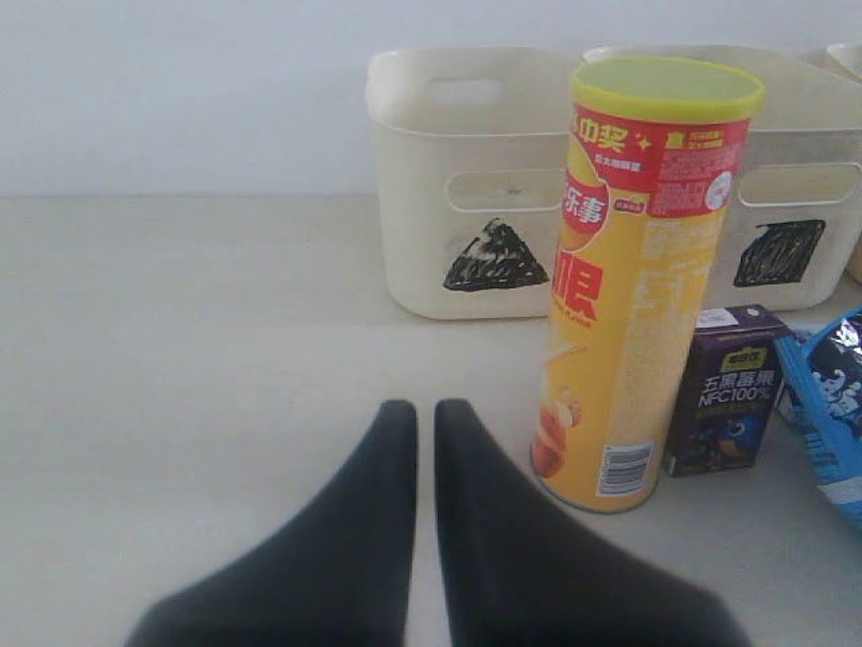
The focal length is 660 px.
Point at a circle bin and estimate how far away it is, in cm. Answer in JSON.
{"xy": [468, 121], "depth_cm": 63.9}
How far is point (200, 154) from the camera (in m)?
0.660
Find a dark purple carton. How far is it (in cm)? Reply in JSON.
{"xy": [732, 378], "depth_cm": 32.0}
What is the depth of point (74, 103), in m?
0.630
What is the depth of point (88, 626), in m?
0.285
